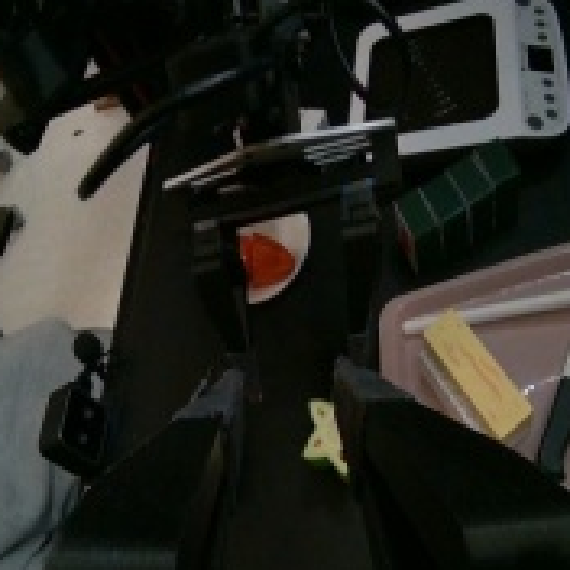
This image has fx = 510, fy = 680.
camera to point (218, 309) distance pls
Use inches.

Roughly 11 in from the viewpoint.

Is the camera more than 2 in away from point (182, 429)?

Yes.

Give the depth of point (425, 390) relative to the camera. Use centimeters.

40 cm.

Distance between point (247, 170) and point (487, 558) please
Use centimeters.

~22 cm

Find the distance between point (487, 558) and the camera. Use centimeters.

That's 7 cm.

